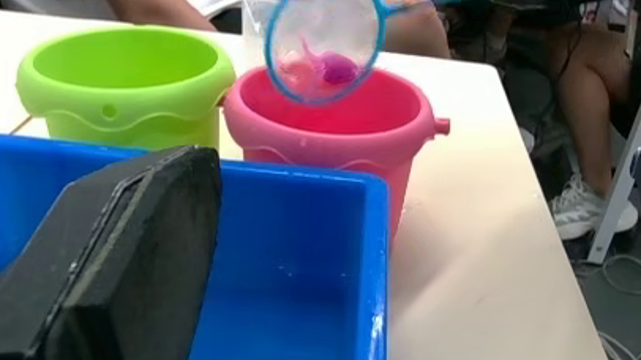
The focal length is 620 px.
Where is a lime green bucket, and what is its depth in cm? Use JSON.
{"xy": [103, 65], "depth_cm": 37.5}
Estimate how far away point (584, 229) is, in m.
1.540
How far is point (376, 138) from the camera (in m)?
0.297
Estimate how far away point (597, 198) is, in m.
1.518
